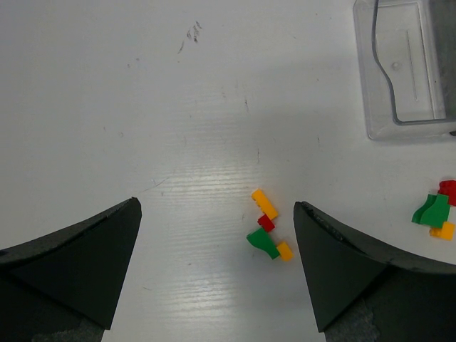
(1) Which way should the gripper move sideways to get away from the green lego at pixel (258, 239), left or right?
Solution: left
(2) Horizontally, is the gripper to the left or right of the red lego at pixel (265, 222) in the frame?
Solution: left
